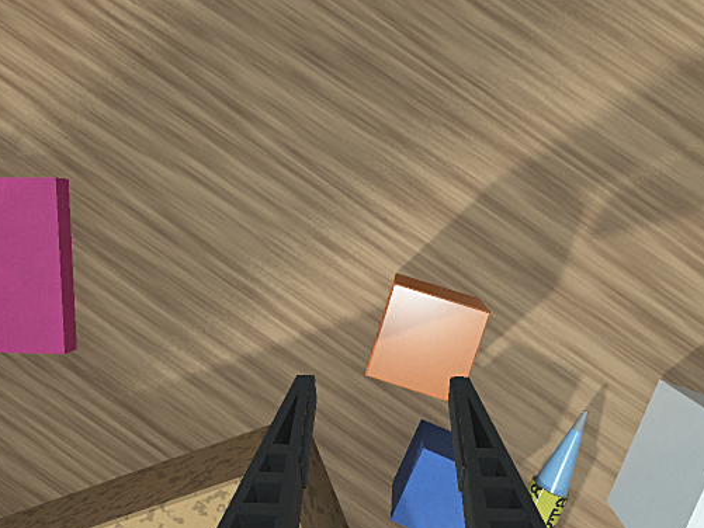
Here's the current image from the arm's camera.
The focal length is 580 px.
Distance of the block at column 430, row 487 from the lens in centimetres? 14.3
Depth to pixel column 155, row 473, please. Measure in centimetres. 16.1
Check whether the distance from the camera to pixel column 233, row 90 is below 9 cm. no
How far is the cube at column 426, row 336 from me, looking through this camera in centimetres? 13.7
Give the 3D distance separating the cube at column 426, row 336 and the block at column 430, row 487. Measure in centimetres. 3.9
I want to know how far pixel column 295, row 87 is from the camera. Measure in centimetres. 15.9
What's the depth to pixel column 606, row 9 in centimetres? 15.0
